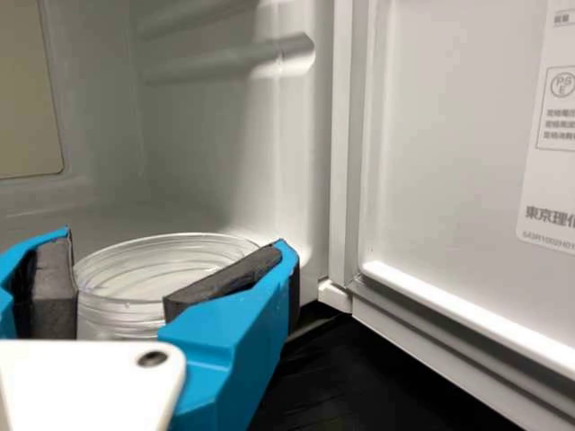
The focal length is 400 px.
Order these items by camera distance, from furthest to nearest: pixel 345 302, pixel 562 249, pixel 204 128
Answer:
pixel 204 128 → pixel 345 302 → pixel 562 249

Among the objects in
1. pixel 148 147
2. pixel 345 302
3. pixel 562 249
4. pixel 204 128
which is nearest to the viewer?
pixel 562 249

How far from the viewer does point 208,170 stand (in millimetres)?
350

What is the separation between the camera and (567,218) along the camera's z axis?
0.476ft

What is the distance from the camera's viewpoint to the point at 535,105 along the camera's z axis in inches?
5.82

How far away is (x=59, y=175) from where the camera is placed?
1.298 feet

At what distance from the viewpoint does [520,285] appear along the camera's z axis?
165 mm

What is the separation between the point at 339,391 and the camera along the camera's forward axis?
251 mm

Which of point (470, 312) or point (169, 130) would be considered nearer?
point (470, 312)

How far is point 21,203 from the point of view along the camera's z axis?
381 mm

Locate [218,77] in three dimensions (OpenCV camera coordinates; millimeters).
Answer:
(-50, -103, 309)

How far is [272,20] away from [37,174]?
0.275m

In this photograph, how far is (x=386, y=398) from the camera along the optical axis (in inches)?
9.66

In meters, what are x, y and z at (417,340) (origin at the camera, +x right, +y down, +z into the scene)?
(0.071, 0.068, 0.216)

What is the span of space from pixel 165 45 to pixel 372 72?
0.231 metres

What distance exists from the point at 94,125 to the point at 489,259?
375mm

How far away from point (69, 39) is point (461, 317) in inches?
15.62

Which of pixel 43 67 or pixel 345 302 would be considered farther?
pixel 43 67

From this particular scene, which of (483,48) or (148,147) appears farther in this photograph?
(148,147)

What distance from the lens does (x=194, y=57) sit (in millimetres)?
330

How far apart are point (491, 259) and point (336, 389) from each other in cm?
13.3

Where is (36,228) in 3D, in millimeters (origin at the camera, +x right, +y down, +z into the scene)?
(-215, 14, 353)

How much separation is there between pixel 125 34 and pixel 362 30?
0.947 ft
